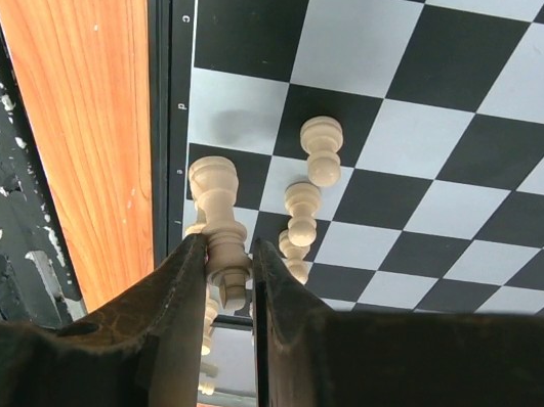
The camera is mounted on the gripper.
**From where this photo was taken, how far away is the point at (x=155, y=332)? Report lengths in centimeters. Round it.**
7 cm

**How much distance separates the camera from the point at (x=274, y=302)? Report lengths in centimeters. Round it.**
9 cm

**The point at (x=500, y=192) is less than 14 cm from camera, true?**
no

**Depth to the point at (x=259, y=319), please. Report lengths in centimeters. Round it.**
8 cm

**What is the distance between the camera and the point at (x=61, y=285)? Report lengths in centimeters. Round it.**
31 cm

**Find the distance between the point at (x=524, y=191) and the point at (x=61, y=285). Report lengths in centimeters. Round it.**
29 cm

